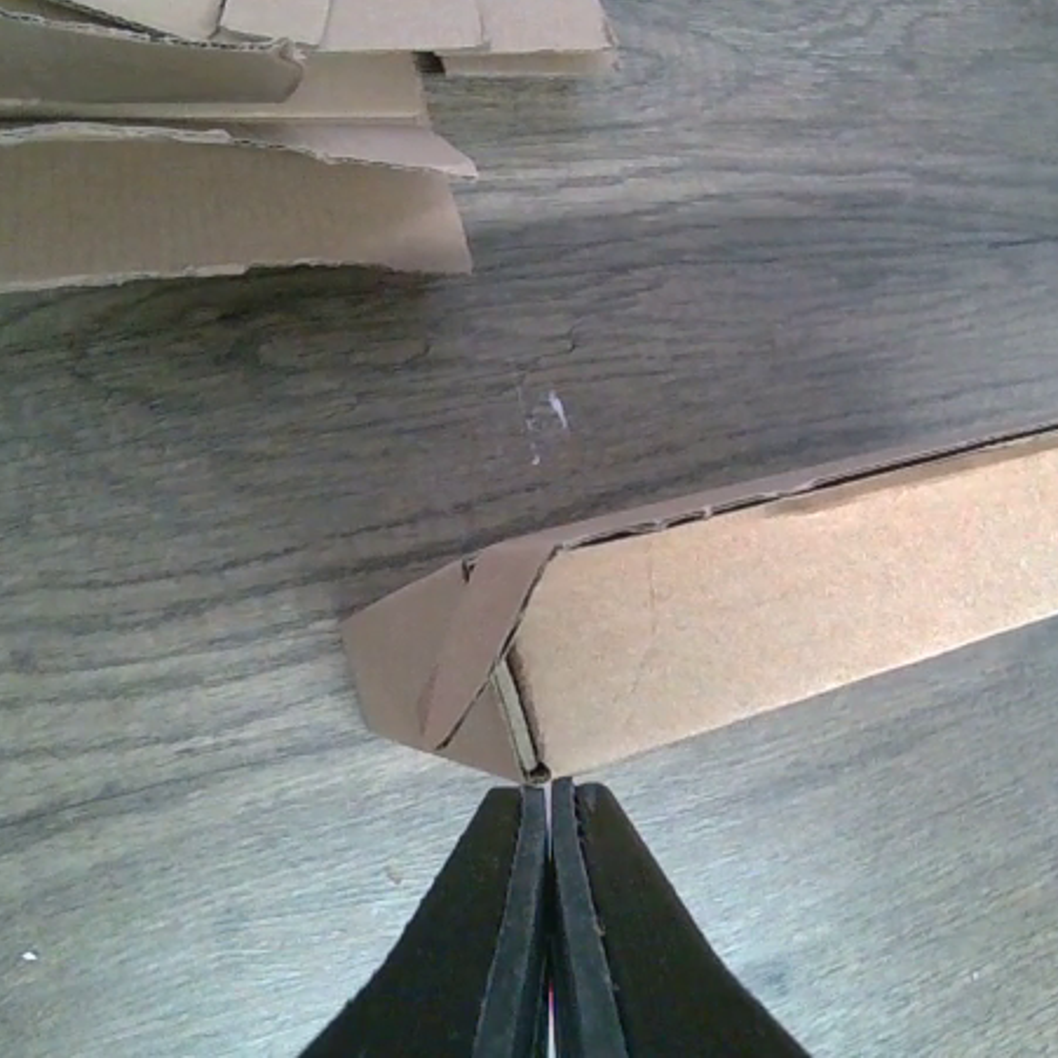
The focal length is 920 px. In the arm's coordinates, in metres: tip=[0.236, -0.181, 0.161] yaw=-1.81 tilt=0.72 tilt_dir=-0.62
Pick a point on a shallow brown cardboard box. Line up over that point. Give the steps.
Shallow brown cardboard box: pixel (585, 646)
Where the gripper would land: (366, 766)
Gap right in the picture ≈ 0.010 m
Gap up in the picture ≈ 0.021 m
Picture right, in the arm's axes = (cos(yaw), sin(yaw)) = (cos(-1.81), sin(-1.81)) = (-0.237, -0.972)
Picture up, in the arm's axes = (-sin(yaw), cos(yaw)) = (0.972, -0.237)
Move = gap right · picture right + gap up · picture up = 0.010 · (-0.237, -0.972) + 0.021 · (0.972, -0.237) = (0.018, -0.015) m
Goal = tip + move = (0.236, -0.181) + (0.018, -0.015) = (0.254, -0.196) m
Distance to move = √(0.018² + (-0.015)²) = 0.023 m
Lined up to begin with (within 0.02 m)? 0.023 ≥ 0.02, so no
